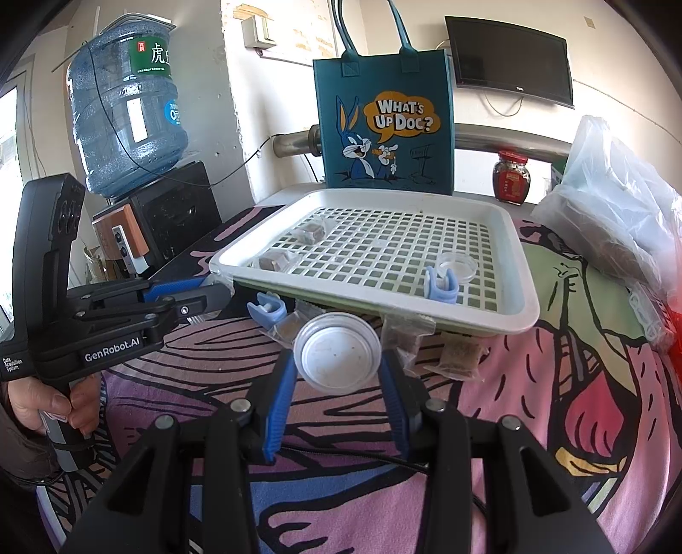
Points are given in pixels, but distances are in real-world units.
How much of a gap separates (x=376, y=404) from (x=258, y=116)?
2.060ft

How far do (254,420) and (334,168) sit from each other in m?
0.501

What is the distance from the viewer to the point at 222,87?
0.400 meters

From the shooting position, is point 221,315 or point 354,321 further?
point 221,315

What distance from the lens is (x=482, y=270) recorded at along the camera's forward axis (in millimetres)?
233

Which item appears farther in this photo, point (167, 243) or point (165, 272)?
point (167, 243)

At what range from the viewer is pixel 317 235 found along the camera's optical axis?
30.4 centimetres

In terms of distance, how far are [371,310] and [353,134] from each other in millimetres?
403

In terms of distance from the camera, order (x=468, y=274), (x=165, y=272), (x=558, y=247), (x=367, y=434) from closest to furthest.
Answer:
1. (x=367, y=434)
2. (x=468, y=274)
3. (x=558, y=247)
4. (x=165, y=272)

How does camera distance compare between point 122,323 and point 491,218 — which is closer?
point 122,323

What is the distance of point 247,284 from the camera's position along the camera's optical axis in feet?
0.761

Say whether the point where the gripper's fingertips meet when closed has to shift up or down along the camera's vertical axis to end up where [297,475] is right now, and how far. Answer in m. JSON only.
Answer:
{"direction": "down", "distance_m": 0.070}

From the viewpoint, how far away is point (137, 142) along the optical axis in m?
0.318

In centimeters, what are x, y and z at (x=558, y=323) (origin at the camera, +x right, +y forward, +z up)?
(19.8, 17.1, -3.2)

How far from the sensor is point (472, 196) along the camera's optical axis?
45.5 centimetres

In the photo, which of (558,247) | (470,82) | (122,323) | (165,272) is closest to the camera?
(122,323)

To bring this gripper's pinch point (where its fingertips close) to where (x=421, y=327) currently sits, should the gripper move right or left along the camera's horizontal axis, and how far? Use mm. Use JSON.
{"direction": "right", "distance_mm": 52}

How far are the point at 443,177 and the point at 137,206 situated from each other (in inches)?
21.72

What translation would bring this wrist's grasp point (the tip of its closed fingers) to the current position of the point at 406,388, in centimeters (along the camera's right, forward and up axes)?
(2.3, -4.4, 0.1)

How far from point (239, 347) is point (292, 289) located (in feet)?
0.222

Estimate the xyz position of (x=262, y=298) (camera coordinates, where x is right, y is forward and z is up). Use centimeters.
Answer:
(-6.8, 23.0, -1.0)

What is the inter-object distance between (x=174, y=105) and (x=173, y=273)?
0.374 m

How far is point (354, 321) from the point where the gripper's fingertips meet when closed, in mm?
21

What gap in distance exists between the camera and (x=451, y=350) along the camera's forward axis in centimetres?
15.8

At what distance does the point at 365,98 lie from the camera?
1.280 feet

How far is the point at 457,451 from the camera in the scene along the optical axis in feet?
0.176

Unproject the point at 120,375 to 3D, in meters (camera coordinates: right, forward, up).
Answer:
(-0.216, 0.183, -0.088)
